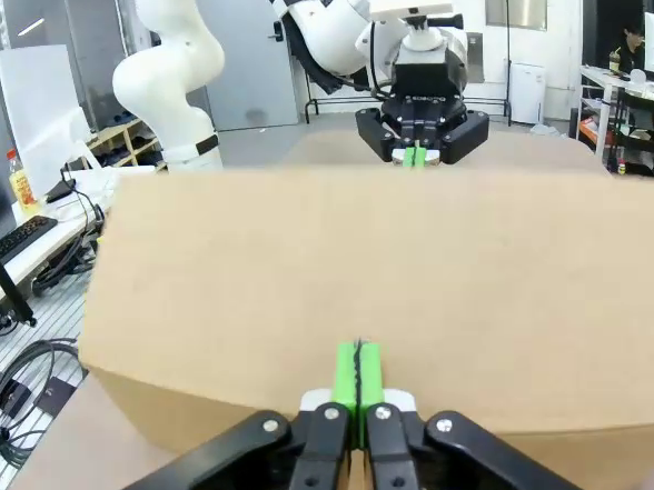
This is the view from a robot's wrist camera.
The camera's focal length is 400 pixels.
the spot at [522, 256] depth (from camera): 7 inches.
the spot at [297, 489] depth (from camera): 3 inches.
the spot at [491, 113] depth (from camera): 135 inches.
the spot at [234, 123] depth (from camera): 153 inches.
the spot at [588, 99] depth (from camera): 95 inches.
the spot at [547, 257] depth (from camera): 7 inches.
